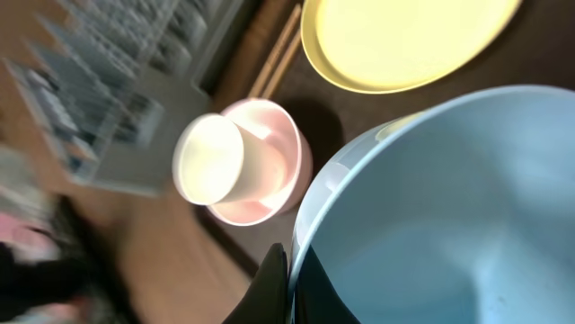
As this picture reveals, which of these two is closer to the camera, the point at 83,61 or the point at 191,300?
the point at 191,300

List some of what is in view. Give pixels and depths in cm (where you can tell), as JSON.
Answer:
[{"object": "light blue bowl", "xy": [449, 224], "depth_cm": 13.4}, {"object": "dish rack", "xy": [113, 94]}]

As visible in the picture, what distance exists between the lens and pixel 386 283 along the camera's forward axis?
13.5 cm

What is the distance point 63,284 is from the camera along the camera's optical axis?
40.4 cm

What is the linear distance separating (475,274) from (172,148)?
13.74 inches

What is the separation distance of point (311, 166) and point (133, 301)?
321mm

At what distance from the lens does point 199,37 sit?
0.337 m

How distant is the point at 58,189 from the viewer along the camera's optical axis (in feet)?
1.901

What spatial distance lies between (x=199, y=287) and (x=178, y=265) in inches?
1.79

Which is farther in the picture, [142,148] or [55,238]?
[55,238]

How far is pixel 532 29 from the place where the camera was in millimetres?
212

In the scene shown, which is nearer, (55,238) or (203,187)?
(203,187)

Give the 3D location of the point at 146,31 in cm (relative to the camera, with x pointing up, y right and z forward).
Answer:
(21.1, -22.5, 47.3)

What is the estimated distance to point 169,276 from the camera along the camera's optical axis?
368 mm

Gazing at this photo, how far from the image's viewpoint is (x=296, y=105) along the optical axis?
0.310 meters

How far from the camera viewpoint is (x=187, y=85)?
355 mm

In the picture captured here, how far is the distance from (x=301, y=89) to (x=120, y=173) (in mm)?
240

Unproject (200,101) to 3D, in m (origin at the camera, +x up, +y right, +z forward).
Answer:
(0.077, -0.109, 0.377)
